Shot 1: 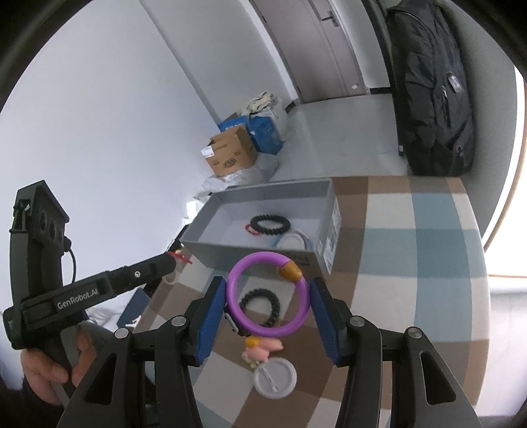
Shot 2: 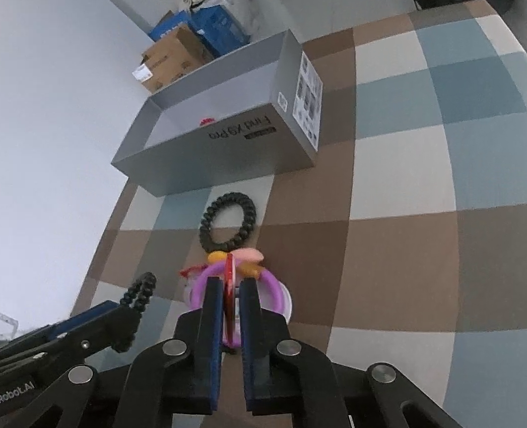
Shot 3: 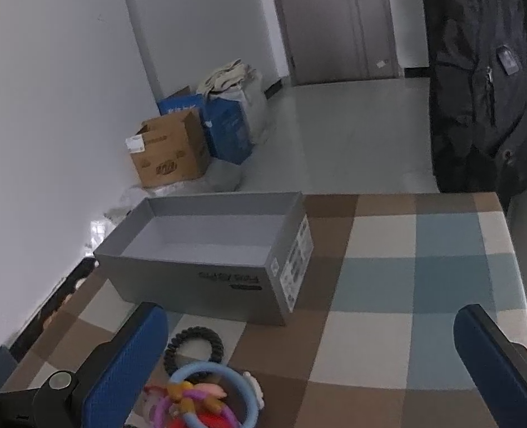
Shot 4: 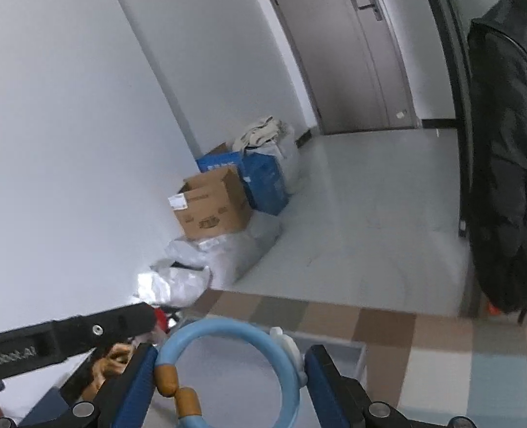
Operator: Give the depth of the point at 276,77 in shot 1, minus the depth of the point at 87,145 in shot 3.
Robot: 0.714 m
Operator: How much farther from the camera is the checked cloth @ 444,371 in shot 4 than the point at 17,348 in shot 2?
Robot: 0.059 m
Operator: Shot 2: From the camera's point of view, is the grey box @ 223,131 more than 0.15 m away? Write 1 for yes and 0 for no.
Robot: 1
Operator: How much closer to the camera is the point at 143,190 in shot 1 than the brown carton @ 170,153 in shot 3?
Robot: 0.295 m
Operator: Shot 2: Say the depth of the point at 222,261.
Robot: 0.170 m
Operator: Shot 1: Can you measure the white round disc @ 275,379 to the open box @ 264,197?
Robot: 0.212 m
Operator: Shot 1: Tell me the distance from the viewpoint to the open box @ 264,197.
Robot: 0.266 m
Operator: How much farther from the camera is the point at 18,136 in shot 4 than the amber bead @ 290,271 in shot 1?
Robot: 0.604 m
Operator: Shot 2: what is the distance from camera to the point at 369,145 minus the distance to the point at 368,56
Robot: -0.044 m
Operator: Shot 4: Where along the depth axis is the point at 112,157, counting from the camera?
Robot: 1.020 m
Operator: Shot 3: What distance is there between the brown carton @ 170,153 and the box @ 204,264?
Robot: 1.025 m
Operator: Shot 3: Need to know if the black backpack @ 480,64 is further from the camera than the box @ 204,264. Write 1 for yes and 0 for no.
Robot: 1
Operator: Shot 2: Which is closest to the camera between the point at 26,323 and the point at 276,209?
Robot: the point at 276,209
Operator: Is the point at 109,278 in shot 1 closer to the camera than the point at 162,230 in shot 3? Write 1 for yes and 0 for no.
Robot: 1
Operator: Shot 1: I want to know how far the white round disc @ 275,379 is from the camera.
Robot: 0.144 m
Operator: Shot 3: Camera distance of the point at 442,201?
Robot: 0.313 m
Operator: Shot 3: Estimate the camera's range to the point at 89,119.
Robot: 1.092 m
